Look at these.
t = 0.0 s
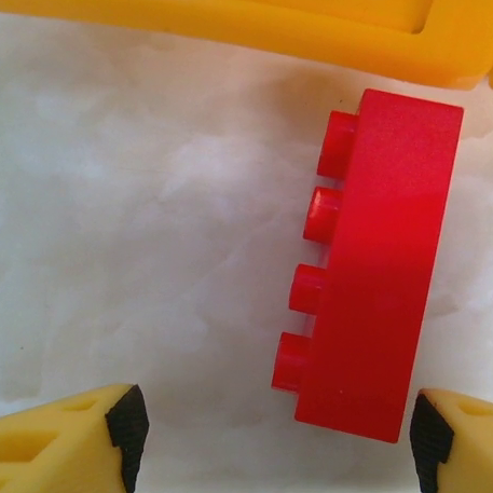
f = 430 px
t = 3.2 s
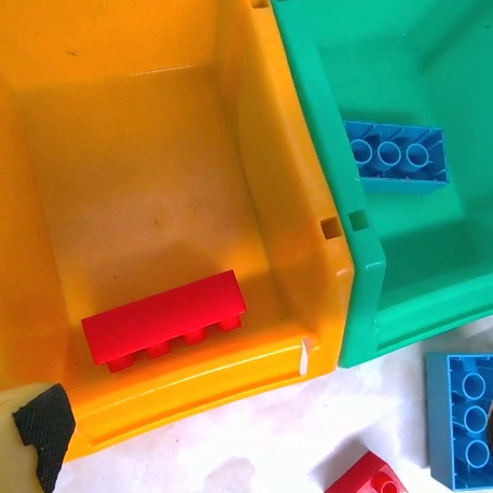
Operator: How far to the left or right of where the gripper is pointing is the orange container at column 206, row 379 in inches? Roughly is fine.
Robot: 1 left
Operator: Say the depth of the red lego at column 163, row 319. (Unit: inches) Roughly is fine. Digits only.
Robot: 7
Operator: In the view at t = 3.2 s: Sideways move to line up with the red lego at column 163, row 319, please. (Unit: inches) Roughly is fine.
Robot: 2 left
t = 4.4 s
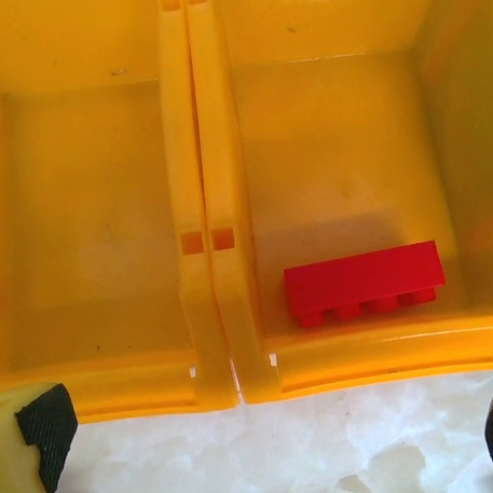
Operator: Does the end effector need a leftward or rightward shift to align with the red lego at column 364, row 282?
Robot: right
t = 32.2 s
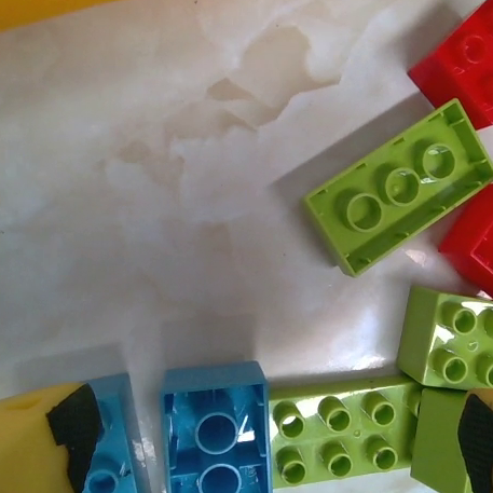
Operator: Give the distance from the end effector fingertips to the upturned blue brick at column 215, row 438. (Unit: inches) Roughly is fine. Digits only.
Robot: 2
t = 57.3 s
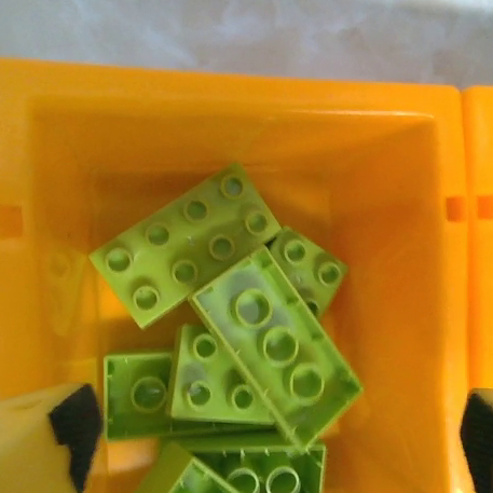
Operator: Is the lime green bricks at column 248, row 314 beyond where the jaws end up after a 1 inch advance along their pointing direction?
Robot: Yes
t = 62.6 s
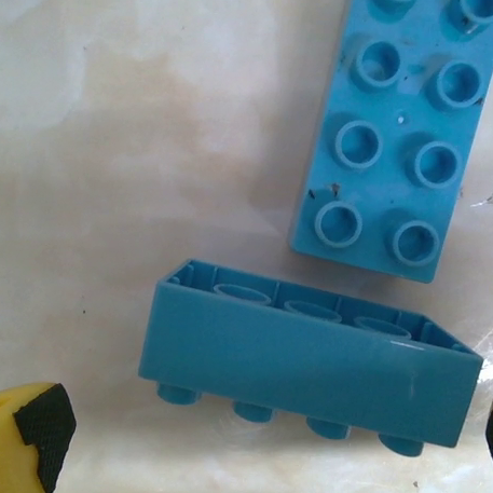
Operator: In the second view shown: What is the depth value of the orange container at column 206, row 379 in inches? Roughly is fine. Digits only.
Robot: 6
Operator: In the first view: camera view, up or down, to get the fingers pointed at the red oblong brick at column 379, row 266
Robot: up
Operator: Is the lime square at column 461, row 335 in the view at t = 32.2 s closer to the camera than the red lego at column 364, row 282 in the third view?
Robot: Yes
